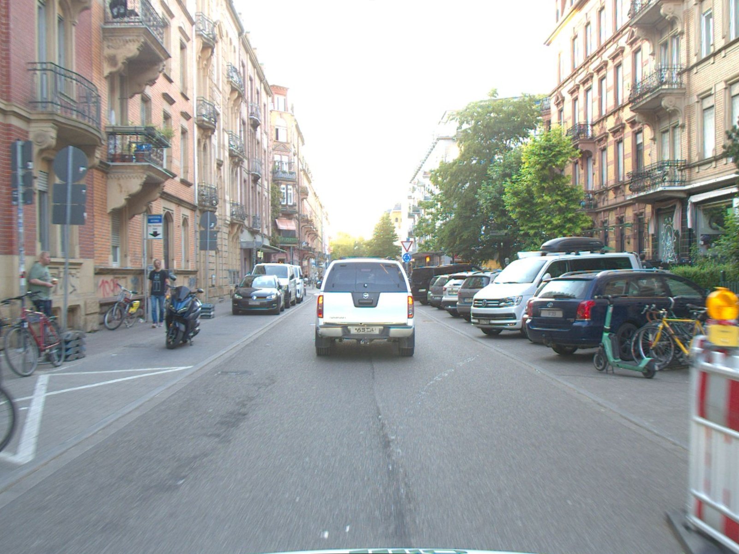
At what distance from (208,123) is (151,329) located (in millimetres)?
15642

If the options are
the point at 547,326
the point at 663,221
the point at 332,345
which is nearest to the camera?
the point at 547,326

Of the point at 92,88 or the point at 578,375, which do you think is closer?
the point at 578,375

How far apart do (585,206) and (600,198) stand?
1.03 meters

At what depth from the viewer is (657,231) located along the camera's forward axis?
105 ft

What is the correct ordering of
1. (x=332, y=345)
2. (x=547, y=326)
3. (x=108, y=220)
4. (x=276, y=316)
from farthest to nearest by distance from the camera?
(x=276, y=316), (x=108, y=220), (x=332, y=345), (x=547, y=326)

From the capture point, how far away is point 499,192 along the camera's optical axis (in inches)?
1697

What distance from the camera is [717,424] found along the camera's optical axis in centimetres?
420

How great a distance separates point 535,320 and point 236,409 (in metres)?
7.02

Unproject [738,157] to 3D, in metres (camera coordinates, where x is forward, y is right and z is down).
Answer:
(16.50, 8.17, -2.53)

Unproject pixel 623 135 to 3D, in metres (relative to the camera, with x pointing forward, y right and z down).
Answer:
(36.31, 12.38, -6.59)

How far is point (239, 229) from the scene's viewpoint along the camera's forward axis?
141 ft

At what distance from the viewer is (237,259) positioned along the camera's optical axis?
4432 centimetres

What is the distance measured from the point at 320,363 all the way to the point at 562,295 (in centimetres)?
439

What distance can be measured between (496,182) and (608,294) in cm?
3165

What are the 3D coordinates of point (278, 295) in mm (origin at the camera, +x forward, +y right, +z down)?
(27723, -3371, 646)

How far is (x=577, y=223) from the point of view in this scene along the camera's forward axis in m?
35.9

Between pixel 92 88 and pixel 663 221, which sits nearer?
pixel 92 88

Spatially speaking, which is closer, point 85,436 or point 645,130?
point 85,436

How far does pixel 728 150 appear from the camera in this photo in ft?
58.8

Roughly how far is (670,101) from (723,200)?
487cm

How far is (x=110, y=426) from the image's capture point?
7348mm

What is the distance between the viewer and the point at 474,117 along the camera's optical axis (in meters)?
47.7
